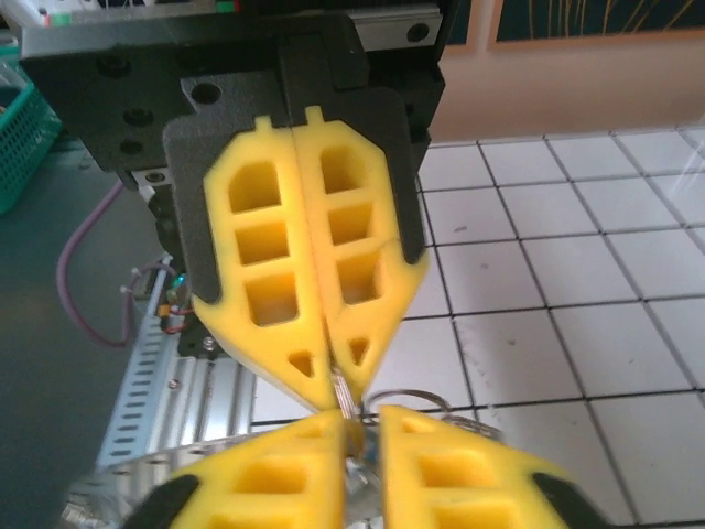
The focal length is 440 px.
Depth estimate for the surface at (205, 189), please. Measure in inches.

3 inches or so.

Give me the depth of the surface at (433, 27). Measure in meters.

0.11 meters.

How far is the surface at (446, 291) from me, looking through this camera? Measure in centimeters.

Looks like 47 centimeters.

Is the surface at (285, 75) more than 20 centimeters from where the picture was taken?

no

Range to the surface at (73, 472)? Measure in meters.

It's 0.37 meters away.

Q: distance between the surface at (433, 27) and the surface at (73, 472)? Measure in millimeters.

Estimated: 432 millimeters.

